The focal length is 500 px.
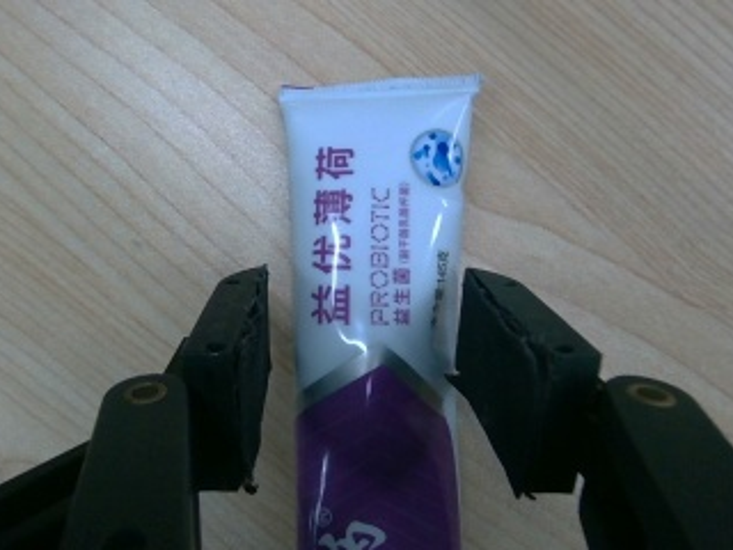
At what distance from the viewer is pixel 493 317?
83 mm

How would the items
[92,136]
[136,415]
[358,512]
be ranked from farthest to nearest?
[92,136]
[358,512]
[136,415]

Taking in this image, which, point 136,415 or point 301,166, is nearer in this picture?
point 136,415

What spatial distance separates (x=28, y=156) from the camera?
115 millimetres

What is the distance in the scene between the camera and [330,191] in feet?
0.339

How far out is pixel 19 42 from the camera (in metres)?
0.118

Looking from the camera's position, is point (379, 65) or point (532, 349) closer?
point (532, 349)

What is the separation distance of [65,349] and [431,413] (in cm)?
8.5

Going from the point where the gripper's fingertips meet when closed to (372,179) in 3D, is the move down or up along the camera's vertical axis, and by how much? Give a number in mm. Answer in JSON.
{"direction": "up", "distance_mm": 26}

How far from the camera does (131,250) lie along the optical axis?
115 millimetres

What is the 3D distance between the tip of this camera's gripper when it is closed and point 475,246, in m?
0.032

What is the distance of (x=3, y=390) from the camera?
0.358ft

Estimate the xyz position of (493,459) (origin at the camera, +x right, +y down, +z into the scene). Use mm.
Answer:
(29, 43, 118)

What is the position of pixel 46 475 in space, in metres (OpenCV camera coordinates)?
(-0.039, 0.025, 0.058)

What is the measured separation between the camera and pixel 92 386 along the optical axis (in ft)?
0.365

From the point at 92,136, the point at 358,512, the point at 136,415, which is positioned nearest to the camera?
the point at 136,415

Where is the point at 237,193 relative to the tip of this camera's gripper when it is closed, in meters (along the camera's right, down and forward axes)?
(-0.030, -0.026, 0.006)

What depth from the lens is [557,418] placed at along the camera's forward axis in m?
0.071

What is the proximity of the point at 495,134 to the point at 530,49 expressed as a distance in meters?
0.024

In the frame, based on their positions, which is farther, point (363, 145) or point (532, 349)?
point (363, 145)

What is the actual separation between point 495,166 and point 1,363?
5.03 inches

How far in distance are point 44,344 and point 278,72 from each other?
0.087m

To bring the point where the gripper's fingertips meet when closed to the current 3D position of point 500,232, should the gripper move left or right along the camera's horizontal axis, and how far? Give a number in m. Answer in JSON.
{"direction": "right", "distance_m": 0.033}

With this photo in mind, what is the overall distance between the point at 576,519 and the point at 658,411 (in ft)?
0.220

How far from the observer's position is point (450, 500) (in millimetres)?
102

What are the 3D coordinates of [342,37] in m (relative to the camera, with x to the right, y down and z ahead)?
(-0.006, -0.060, 0.125)

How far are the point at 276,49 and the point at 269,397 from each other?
86mm
